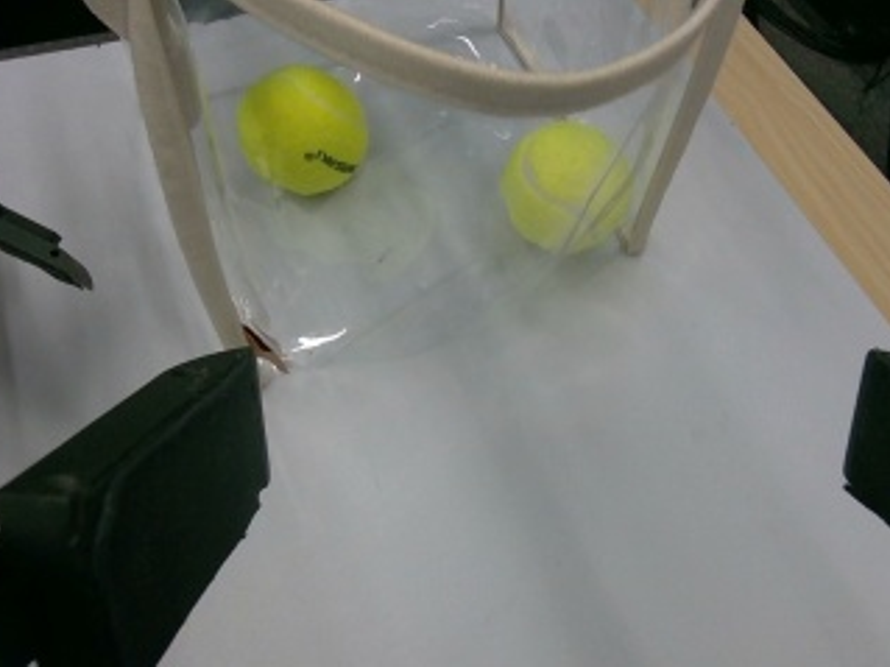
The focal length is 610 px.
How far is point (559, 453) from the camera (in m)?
0.301
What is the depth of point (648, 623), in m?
0.271
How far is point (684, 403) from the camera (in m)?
0.319
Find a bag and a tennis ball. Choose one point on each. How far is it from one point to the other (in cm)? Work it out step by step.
Bag: at (358, 269), depth ≈ 33.8 cm
Tennis ball: at (302, 115), depth ≈ 31.7 cm
Difference across the image ≈ 8.2 cm
Depth difference = 33.8 - 31.7 = 2.1 cm
Straight-line distance = sqrt(difference across the image^2 + depth difference^2) = sqrt(8.2^2 + 2.1^2) = 8.5 cm
